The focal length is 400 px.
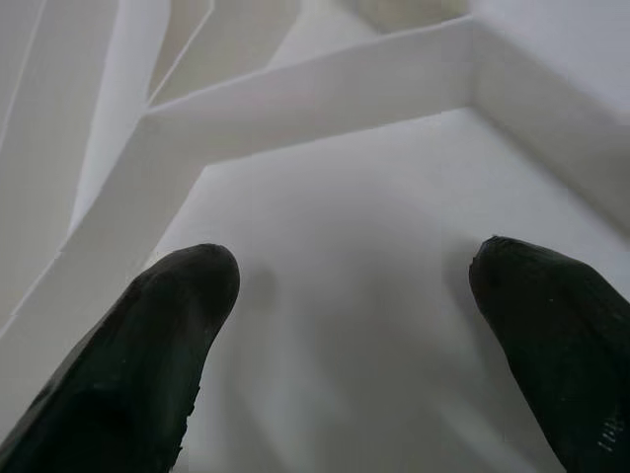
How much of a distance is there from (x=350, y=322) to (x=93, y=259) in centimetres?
9.4

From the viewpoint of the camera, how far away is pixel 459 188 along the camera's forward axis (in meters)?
0.110

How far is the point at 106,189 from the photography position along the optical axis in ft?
0.465

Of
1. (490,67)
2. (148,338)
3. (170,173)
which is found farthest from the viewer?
(170,173)

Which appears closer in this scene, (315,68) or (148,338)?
(148,338)

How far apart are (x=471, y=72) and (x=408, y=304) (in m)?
0.066

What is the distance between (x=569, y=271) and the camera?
69 mm

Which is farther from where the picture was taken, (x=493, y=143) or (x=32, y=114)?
(x=32, y=114)

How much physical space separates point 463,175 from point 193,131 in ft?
0.302

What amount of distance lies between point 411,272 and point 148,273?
66 mm

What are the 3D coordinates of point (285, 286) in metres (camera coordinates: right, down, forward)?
(-0.009, 0.015, 0.119)

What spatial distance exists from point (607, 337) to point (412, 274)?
0.170 feet

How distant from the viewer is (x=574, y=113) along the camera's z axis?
9.6 cm

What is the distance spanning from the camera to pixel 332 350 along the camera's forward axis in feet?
0.355

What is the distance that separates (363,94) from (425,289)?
2.42 inches

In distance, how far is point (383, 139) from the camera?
0.124 meters

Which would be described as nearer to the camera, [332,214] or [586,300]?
[586,300]

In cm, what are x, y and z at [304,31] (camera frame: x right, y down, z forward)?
(-0.4, -7.6, 14.8)

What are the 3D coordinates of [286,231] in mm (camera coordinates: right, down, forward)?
(-9, -2, 127)

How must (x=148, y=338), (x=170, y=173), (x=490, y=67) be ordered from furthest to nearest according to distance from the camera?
(x=170, y=173), (x=490, y=67), (x=148, y=338)

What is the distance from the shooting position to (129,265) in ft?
0.477

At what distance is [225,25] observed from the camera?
15.5cm

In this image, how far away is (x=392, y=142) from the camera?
12.3cm
